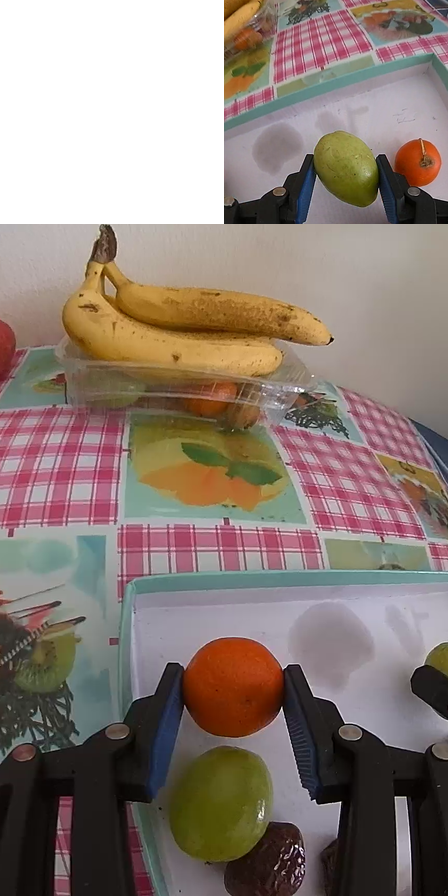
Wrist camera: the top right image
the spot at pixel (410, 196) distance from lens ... 2.7 in.
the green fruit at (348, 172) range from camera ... 3.6 in.
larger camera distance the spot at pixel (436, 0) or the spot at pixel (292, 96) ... The spot at pixel (436, 0).
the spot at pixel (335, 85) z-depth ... 6.0 in.
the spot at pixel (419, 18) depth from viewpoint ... 7.9 in.
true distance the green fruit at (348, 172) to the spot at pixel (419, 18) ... 9.0 in.
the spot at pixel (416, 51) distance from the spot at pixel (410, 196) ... 6.3 in.
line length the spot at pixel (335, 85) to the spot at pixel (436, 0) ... 10.1 in.
